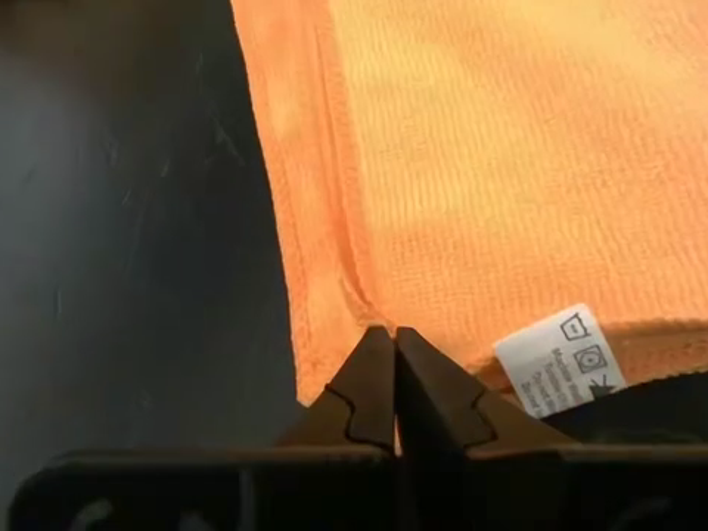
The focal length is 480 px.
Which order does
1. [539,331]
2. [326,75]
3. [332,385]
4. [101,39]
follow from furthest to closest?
[101,39] → [326,75] → [539,331] → [332,385]

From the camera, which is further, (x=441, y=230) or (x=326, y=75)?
(x=326, y=75)

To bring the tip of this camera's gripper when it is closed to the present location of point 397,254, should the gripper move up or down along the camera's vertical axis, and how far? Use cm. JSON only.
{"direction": "up", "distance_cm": 2.3}

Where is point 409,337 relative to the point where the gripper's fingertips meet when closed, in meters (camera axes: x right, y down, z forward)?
(0.003, -0.005, -0.009)

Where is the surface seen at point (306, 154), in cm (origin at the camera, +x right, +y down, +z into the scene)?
(-1.4, -3.3, 14.3)

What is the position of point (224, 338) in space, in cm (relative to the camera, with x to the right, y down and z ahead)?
(-3.7, 2.1, 13.6)

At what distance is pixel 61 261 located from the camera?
158mm

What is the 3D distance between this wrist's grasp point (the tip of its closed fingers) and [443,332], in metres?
0.01

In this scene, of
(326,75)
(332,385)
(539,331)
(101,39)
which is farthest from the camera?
(101,39)

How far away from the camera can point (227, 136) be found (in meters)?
0.16

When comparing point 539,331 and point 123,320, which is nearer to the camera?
point 539,331

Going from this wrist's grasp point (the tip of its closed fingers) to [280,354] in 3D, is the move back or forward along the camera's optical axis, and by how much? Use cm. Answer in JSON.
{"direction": "forward", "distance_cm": 2.1}

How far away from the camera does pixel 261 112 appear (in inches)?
6.12

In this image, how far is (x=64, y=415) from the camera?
0.14 metres

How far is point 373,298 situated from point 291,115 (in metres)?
0.07

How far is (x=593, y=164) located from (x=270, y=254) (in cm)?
9.0

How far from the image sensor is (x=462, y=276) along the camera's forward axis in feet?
0.38

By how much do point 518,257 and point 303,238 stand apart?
57 mm

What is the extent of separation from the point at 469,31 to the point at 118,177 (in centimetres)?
12.5

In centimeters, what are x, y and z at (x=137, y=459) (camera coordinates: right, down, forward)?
(-1.6, 1.4, 3.5)

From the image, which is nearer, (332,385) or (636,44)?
(332,385)

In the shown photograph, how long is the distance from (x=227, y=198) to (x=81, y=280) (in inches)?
2.18

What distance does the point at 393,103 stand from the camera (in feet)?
0.46

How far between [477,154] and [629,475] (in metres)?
0.10

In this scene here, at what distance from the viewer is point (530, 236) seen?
115 millimetres

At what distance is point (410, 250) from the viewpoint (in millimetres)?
122

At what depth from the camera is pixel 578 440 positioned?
0.337 feet
